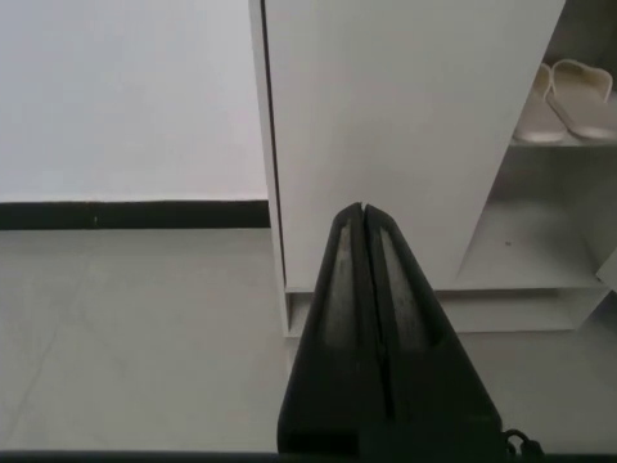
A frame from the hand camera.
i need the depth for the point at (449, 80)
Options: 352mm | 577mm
352mm

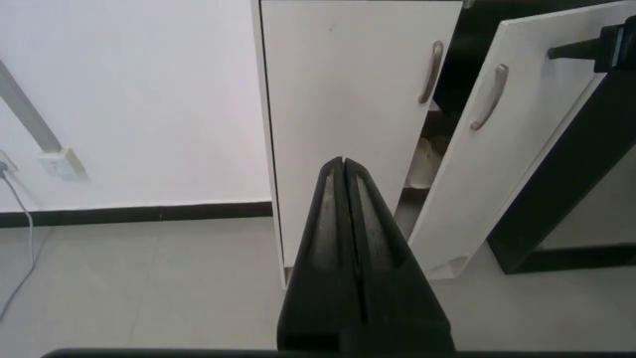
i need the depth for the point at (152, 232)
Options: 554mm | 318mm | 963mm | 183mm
963mm

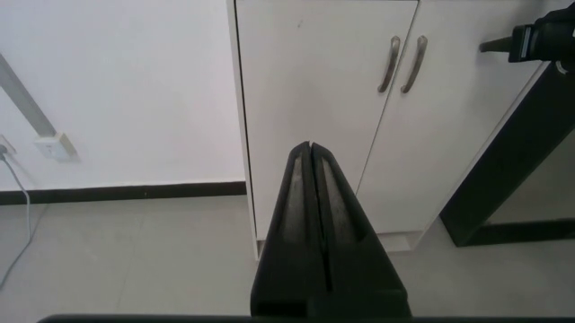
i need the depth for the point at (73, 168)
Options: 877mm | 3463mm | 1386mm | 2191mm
877mm

